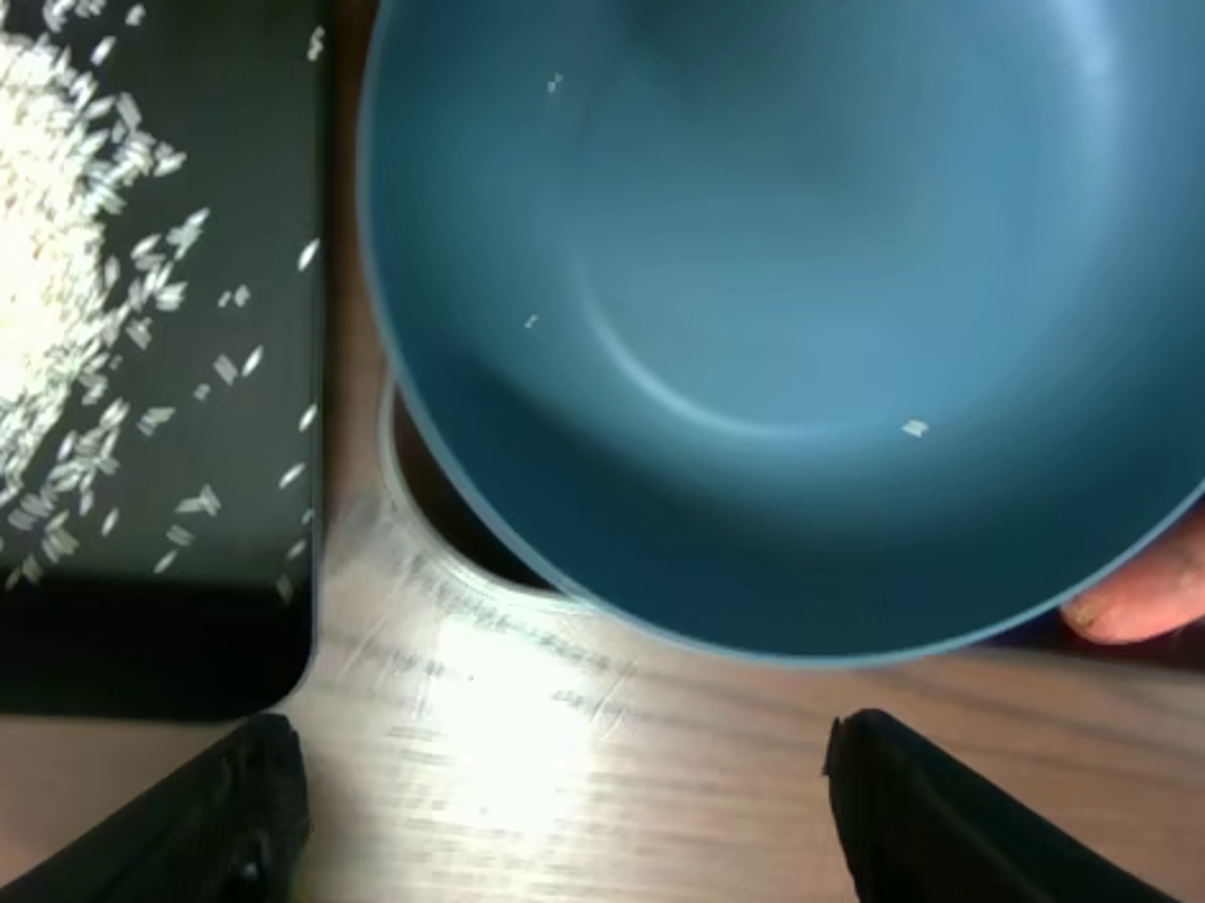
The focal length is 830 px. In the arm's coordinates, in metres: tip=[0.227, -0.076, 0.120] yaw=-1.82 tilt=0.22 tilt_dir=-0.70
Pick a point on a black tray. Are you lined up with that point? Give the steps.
Black tray: pixel (121, 640)
Spot straight below the gripper: (520, 528)
Offset right in the image ~ -0.103 m
Offset up in the image ~ -0.046 m
Image right, in the arm's axes = (cos(yaw), sin(yaw)) = (cos(-1.82), sin(-1.82)) = (-0.247, -0.969)
Image up, in the arm's axes = (-sin(yaw), cos(yaw)) = (0.969, -0.247)
Move = offset right * image right + offset up * image up = -0.103 * (-0.247, -0.969) + (-0.046) * (0.969, -0.247) = (-0.019, 0.111) m
Goal = tip + move = (0.227, -0.076) + (-0.019, 0.111) = (0.208, 0.035) m
Length of the move = sqrt((-0.019)**2 + 0.111**2) = 0.113 m
Lined up (within 0.02 m)? 0.113 >= 0.02, so no
